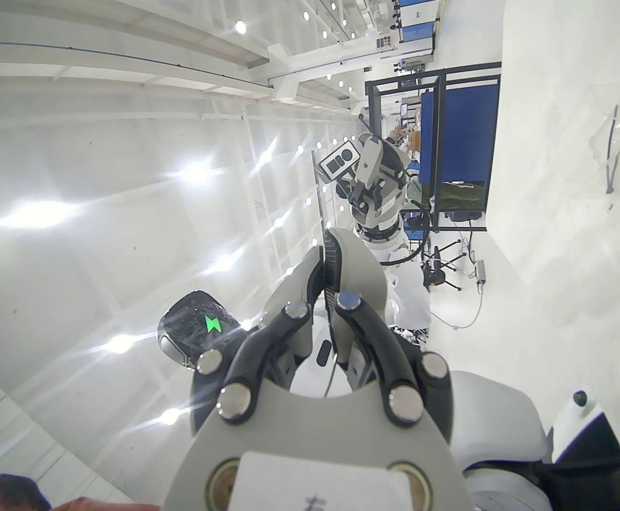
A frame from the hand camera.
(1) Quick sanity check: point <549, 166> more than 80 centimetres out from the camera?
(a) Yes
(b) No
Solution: (b)
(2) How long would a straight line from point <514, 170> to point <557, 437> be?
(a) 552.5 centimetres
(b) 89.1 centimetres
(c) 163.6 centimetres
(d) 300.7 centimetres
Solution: (b)
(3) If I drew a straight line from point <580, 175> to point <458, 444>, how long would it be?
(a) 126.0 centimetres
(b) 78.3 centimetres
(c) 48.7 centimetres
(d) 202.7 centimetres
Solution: (c)
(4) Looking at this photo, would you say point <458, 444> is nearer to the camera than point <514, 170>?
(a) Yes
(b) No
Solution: (a)
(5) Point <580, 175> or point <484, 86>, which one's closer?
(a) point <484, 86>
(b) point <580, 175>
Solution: (b)
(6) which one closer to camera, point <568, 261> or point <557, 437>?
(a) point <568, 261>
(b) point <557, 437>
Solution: (a)
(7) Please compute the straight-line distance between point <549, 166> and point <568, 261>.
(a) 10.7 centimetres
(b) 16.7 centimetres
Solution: (b)
